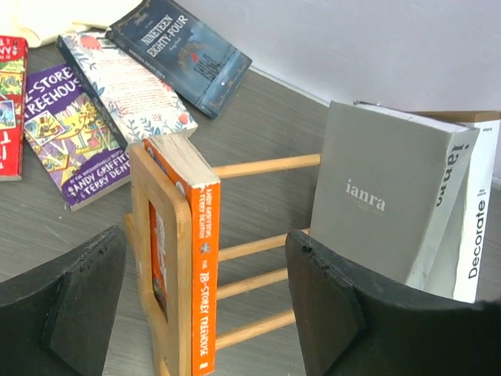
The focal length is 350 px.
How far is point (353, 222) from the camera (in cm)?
42.4
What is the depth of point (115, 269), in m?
0.132
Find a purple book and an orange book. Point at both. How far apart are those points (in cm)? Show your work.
Purple book: pixel (81, 154), depth ≈ 46.0 cm
Orange book: pixel (171, 149), depth ≈ 31.0 cm
Offset across the image ≈ 13.7 cm
Depth offset = 46.0 - 31.0 = 15.0 cm
Total distance = sqrt(offset across the image^2 + depth offset^2) = sqrt(13.7^2 + 15.0^2) = 20.3 cm
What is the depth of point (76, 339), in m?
0.094
